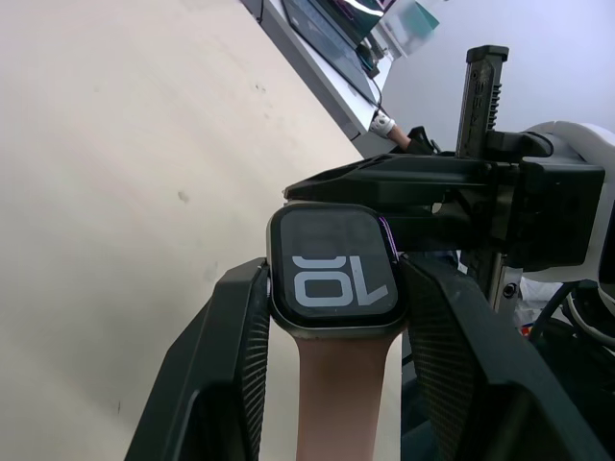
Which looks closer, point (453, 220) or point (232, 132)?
point (453, 220)

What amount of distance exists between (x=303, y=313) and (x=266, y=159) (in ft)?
0.822

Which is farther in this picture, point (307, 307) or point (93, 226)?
point (93, 226)

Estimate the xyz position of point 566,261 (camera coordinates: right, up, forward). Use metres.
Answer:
(0.092, -0.011, 0.135)

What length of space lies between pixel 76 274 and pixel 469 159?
0.544 feet

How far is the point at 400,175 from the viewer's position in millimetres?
131

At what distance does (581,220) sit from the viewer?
0.424ft

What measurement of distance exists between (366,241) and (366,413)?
0.146 feet

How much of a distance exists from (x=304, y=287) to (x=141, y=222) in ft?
0.451

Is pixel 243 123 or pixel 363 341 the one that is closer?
pixel 363 341

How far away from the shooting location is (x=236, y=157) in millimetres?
291

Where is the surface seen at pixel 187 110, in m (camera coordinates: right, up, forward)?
(-0.087, 0.086, 0.274)

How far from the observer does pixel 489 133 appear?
139 millimetres

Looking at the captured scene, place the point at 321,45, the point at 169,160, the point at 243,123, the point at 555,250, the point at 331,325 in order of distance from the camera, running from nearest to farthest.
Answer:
the point at 331,325
the point at 555,250
the point at 169,160
the point at 243,123
the point at 321,45

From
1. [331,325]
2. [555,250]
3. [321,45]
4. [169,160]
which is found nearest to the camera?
[331,325]

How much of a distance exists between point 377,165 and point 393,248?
3.9cm

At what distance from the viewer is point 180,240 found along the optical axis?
21.2 centimetres

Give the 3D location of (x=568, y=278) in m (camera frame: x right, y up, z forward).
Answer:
(0.096, -0.018, 0.138)

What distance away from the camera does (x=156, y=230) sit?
20.3 cm

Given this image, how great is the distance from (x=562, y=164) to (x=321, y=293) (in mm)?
95

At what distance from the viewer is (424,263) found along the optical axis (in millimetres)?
89

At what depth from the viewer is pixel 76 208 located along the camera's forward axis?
0.579 feet

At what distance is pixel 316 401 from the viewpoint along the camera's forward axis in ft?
0.318
